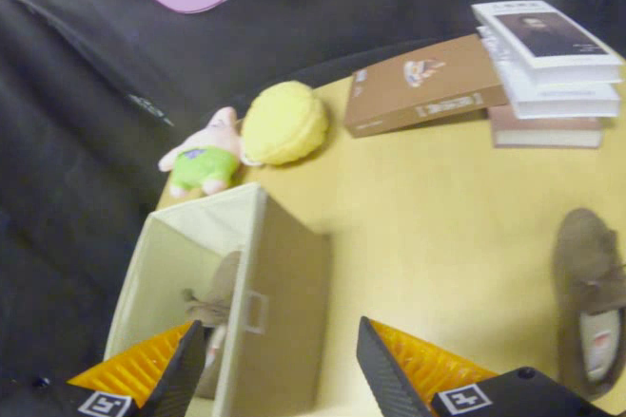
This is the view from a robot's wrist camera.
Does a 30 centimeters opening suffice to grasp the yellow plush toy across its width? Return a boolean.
true
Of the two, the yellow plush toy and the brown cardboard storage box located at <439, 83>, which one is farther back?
the yellow plush toy
